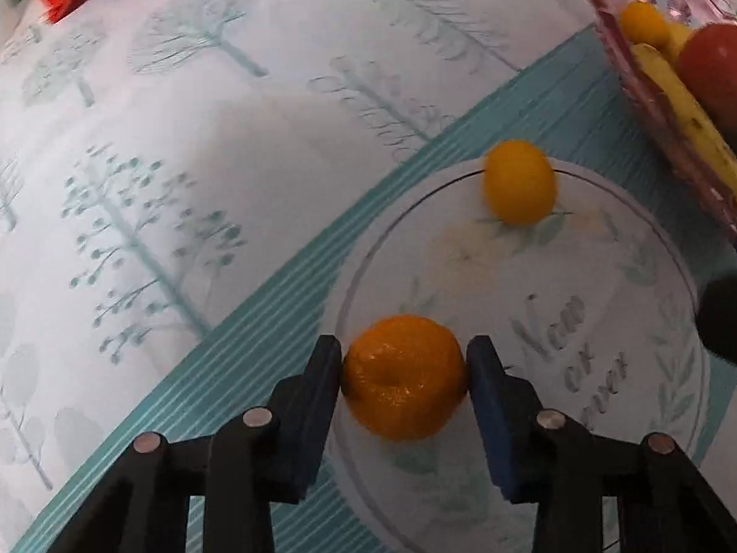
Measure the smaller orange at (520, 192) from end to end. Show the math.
Real size ≈ 3.6 cm
Opposite edges: (520, 139), (520, 227)
Size in pixels = 227 − 139 = 88 px
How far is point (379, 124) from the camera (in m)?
0.170
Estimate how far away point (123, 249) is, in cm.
13.7
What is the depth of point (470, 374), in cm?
10.8
